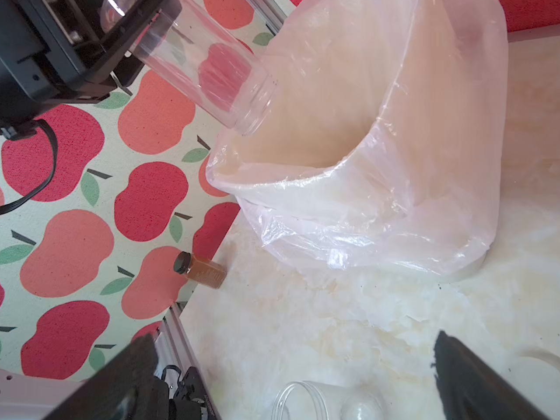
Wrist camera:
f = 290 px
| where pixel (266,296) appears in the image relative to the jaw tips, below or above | above |
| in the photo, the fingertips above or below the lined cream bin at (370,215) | below |
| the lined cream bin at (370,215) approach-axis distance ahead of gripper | 10.2 cm |
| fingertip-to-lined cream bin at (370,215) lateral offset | right by 4.9 cm |
